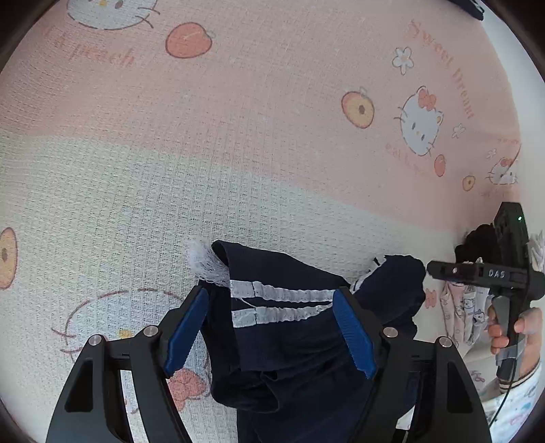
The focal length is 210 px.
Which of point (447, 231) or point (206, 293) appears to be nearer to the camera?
point (206, 293)

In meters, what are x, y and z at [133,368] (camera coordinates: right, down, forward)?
(-0.045, 0.045, 0.047)

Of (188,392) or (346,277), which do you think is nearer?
(188,392)

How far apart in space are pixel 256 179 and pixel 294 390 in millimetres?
181

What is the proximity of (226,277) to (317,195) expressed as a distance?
11.9 centimetres

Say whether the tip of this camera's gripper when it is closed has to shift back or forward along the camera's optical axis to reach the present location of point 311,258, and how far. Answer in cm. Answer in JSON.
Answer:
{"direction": "forward", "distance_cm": 5.0}

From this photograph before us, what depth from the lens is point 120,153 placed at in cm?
12.9

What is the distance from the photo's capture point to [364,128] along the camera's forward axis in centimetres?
25.7

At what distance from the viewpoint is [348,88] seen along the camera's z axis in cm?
22.6

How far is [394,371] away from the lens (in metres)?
0.048

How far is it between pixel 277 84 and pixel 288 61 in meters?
0.039

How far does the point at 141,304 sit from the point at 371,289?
188 mm

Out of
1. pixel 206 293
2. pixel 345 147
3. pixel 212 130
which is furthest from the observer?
pixel 345 147

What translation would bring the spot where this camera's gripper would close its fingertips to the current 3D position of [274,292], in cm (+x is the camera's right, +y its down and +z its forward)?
(0.3, 0.4, 0.1)

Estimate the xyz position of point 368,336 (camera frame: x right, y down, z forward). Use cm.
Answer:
(3.8, 4.0, 6.7)

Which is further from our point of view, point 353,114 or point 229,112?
point 353,114

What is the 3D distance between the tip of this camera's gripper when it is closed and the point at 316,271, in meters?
0.047

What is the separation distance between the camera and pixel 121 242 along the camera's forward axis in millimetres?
118

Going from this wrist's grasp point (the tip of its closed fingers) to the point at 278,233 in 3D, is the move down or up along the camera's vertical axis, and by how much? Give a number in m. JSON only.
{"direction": "up", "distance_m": 0.034}

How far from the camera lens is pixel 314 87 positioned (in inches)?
8.57

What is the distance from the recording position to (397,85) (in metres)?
0.230

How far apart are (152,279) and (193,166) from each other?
9.2 cm

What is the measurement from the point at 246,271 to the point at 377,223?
184 mm

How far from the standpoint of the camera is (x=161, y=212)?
13.5cm

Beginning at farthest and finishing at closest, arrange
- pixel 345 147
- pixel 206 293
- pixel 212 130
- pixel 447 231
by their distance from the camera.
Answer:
pixel 447 231
pixel 345 147
pixel 212 130
pixel 206 293

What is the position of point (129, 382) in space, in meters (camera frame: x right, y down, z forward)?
(-0.103, 0.111, 0.099)

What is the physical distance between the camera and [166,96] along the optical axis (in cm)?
15.4
